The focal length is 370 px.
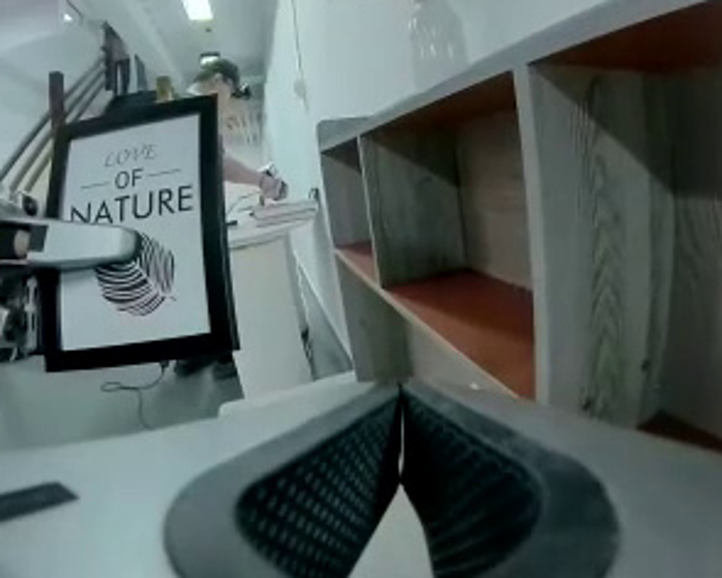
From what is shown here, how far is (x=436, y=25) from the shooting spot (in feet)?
0.996

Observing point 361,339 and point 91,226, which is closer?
point 91,226

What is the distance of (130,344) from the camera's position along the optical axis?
250 millimetres

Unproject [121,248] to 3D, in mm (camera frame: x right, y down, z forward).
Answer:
(-175, -22, 248)

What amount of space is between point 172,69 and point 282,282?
398.6cm

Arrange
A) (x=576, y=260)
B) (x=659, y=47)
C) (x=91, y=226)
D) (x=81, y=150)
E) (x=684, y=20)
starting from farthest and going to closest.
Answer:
(x=81, y=150) → (x=91, y=226) → (x=576, y=260) → (x=659, y=47) → (x=684, y=20)

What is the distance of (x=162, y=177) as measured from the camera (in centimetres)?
26.2

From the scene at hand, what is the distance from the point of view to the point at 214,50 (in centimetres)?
353.6

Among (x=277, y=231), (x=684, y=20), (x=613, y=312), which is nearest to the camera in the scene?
(x=684, y=20)

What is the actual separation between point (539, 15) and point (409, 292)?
0.344 m

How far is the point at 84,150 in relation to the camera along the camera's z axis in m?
0.260

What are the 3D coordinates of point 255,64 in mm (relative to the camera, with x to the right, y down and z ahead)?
(-1293, -2524, 3697)

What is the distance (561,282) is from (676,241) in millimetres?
119

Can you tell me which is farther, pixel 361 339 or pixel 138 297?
pixel 361 339

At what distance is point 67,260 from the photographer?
0.757ft

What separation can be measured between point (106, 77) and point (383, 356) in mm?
5384

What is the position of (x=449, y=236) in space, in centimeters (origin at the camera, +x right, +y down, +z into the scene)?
(12.3, -7.1, 50.3)

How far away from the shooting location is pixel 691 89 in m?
0.158

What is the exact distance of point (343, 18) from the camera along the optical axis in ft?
2.601

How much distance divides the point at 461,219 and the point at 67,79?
17.383ft

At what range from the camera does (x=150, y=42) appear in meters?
3.005

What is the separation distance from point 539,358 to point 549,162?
0.366 feet

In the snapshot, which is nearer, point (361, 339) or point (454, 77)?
point (454, 77)
